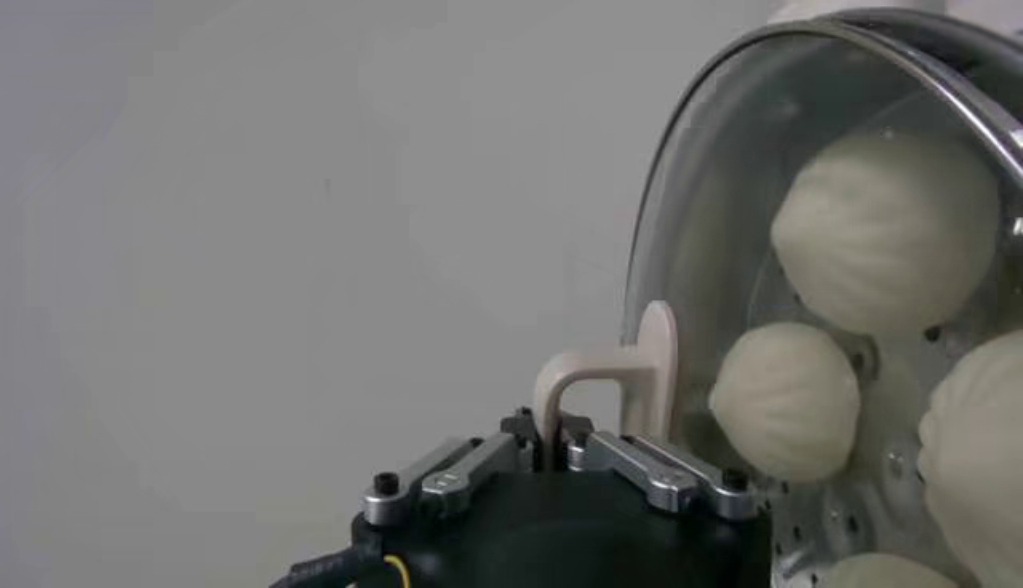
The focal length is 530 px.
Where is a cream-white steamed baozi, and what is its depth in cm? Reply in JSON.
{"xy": [787, 389], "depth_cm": 23.7}
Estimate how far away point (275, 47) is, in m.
0.443
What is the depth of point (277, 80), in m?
0.446
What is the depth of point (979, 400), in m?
0.130
